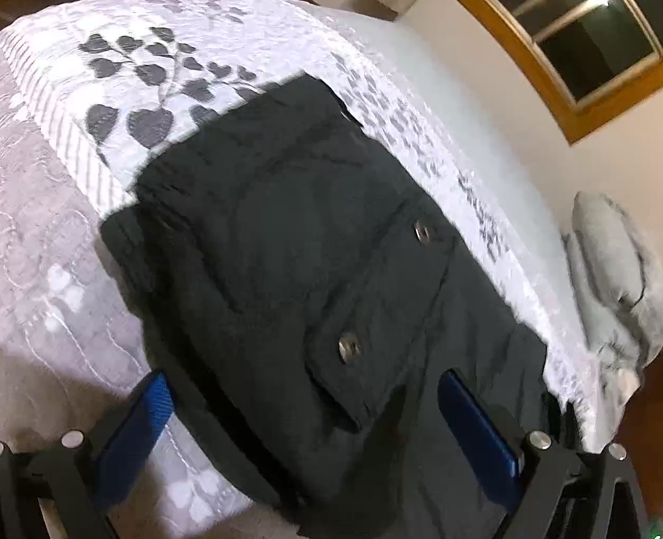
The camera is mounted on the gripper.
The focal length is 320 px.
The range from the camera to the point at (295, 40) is 344 mm.
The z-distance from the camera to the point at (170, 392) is 102 mm.
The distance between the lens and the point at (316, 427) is 100 mm.
